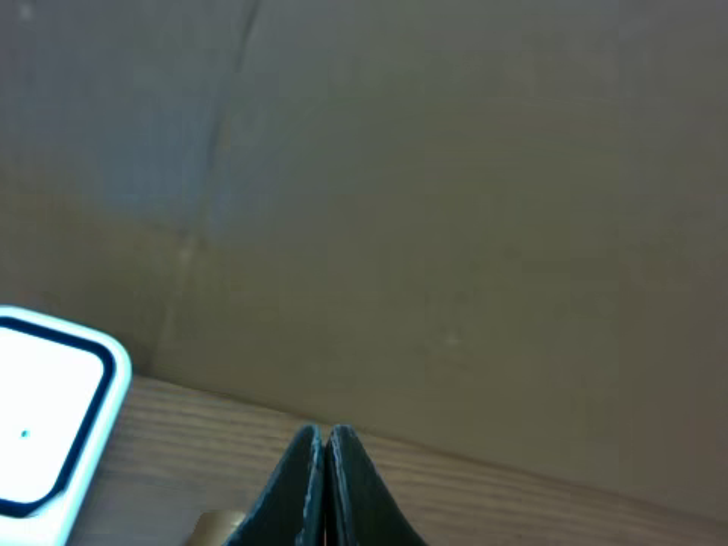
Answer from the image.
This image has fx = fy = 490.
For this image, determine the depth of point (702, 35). 9.5 inches
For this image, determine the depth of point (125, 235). 11.2 inches
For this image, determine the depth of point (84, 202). 10.6 inches
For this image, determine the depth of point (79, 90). 9.2 inches
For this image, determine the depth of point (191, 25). 8.7 inches
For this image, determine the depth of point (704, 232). 12.1 inches
